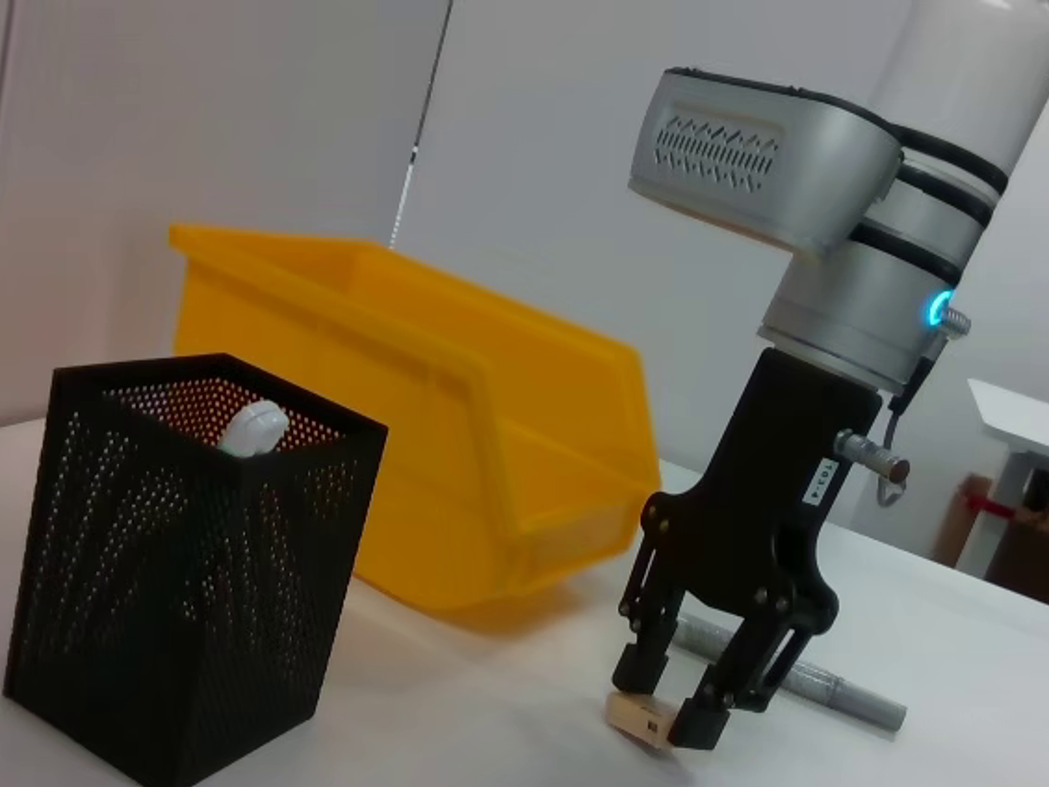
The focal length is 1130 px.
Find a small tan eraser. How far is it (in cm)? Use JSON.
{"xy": [634, 713], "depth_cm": 44.4}
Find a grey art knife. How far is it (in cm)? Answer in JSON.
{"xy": [834, 693], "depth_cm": 52.3}
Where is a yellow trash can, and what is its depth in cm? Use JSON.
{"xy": [427, 466], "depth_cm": 47.4}
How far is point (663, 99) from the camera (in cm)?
36.6
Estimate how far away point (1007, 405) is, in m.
2.11
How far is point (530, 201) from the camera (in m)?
0.87
